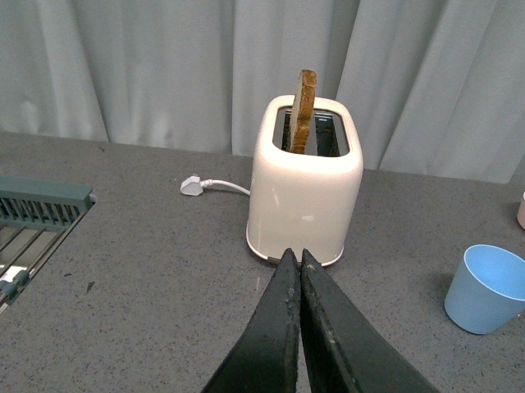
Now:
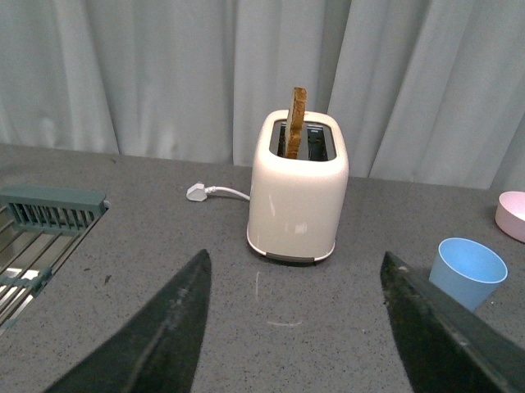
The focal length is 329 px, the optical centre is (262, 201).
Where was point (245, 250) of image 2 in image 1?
[244, 253]
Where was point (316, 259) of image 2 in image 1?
[323, 264]
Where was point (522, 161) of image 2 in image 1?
out of view
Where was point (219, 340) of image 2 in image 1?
[214, 360]
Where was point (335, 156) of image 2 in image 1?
[347, 151]
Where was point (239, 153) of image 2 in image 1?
[239, 141]
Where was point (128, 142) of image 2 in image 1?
[118, 129]
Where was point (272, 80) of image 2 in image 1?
[275, 61]
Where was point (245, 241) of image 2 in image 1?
[244, 242]
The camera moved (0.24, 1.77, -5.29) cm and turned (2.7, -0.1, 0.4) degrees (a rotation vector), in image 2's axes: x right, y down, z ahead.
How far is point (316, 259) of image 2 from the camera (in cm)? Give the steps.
In image 1: (323, 264)
Lens distortion: small
Corrected for the turn = (323, 264) rotated by (-2.7, 0.1, -0.4) degrees = (325, 280)
Disparity in y = 280 - 259 = 21 px
Pixels from centre = 280 - 201 = 79 px
Depth = (focal length · move down - pixels from centre · move ahead) / disparity = (329 · 1.77 - 79 · (-5.29)) / 21 = (582.33 - (-417.91)) / 21 = 1000.24 / 21 = 47.6 cm
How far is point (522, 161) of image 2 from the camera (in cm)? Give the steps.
In image 1: out of view, so can't triangulate
Estimated depth ≈ 68.1 cm
